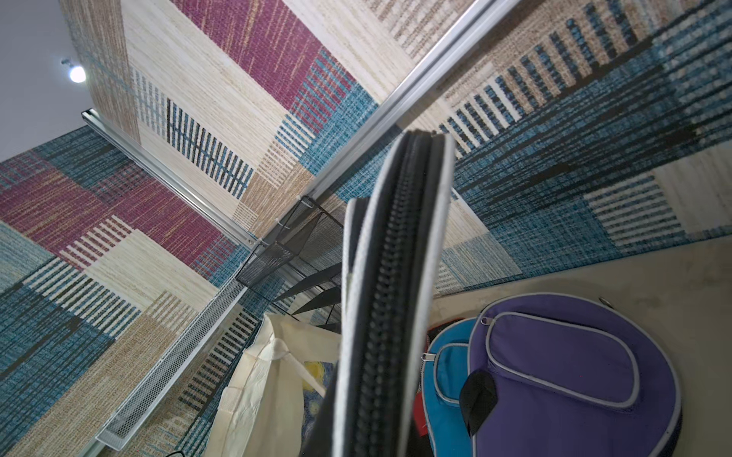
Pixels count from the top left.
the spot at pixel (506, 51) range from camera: 298 mm
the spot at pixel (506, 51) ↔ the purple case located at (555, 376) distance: 354 mm
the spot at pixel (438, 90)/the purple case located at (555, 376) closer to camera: the purple case located at (555, 376)
